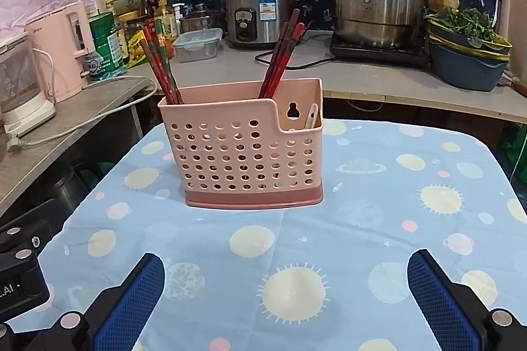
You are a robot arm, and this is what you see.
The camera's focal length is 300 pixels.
Input: Need depth of the pink utensil basket from the camera. Give it in cm.
Output: 34.4 cm
Input: Width across the pink utensil basket, please. Give it in cm.
Output: 18.0 cm
Input: Can you tell how far the red chopstick located at (299, 26) is from the camera? Give it in cm.
Output: 30.9 cm
